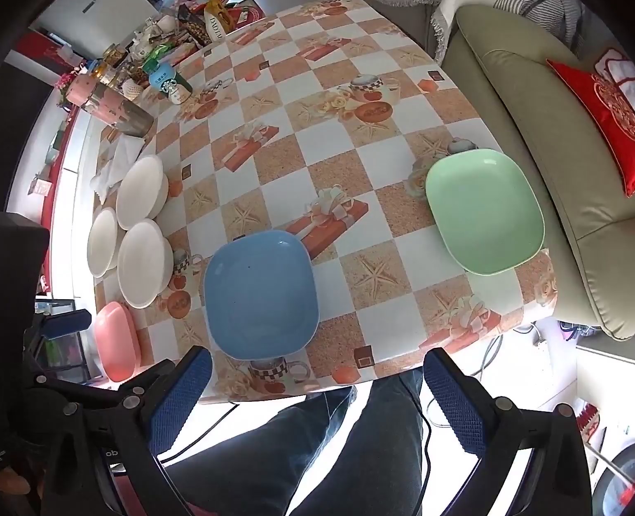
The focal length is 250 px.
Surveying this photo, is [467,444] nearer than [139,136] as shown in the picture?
Yes

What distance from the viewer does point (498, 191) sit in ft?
0.689

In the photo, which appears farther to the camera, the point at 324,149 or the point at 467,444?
the point at 324,149

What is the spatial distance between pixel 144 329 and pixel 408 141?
44.0cm

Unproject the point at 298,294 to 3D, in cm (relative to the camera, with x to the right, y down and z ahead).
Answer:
(-1.9, 3.5, 25.0)

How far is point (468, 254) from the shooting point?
210 mm

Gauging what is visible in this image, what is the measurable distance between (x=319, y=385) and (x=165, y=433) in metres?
0.204

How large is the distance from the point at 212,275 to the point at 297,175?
0.147m

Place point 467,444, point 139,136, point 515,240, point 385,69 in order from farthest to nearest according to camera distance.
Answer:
1. point 139,136
2. point 385,69
3. point 515,240
4. point 467,444

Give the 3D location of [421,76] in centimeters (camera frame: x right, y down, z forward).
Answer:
(13.6, -23.9, 25.2)

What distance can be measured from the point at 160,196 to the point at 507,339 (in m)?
0.905

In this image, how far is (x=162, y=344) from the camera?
30.2 cm

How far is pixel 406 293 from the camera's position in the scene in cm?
23.0

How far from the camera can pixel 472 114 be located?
9.10 inches

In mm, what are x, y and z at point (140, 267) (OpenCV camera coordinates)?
(-247, 11, 295)

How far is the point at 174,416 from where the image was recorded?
66mm

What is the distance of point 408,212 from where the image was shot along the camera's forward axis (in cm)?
24.0

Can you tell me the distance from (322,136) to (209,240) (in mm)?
183

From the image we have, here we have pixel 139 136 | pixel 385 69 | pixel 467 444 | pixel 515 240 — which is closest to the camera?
pixel 467 444

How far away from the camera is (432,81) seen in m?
0.248

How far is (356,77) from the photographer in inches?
10.81

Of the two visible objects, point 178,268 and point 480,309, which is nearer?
point 480,309

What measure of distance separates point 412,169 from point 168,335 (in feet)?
1.209
